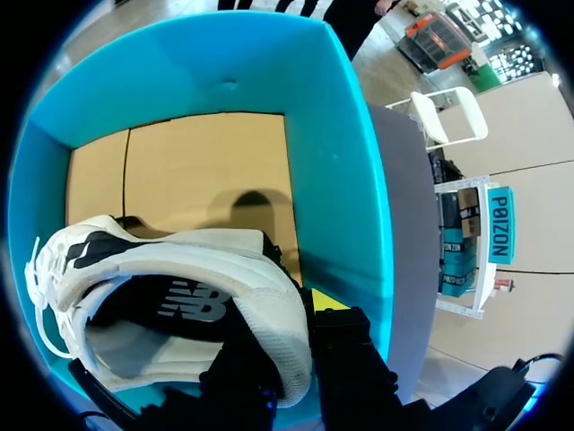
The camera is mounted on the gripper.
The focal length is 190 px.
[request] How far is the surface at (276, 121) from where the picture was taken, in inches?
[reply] Roughly 8.4 inches.
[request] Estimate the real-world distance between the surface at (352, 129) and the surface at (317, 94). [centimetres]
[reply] The distance is about 5.6 centimetres.
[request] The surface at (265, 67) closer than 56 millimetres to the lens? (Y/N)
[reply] N
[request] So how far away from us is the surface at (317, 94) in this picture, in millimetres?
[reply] The surface at (317, 94) sits about 125 millimetres away.
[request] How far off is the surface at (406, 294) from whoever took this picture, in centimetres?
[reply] 28.6 centimetres, roughly.
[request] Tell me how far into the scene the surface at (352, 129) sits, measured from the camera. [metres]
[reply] Maybe 0.098 metres.
